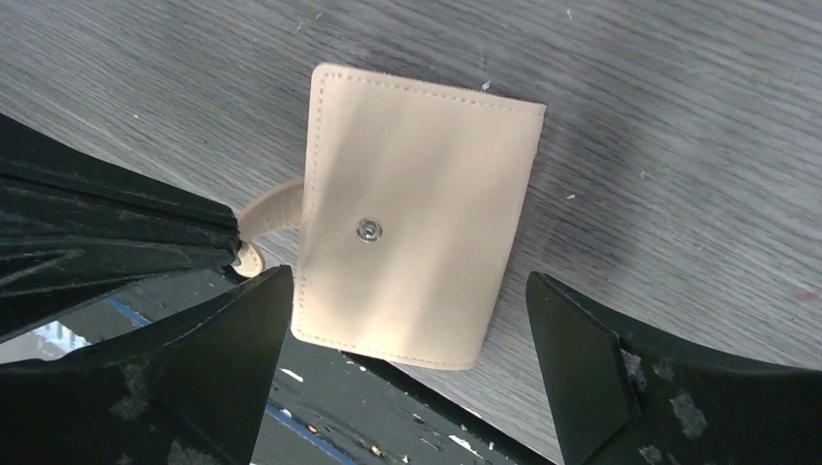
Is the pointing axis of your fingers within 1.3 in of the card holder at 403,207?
yes
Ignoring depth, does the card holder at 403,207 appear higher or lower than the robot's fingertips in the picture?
higher
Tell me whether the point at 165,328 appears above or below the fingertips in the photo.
below
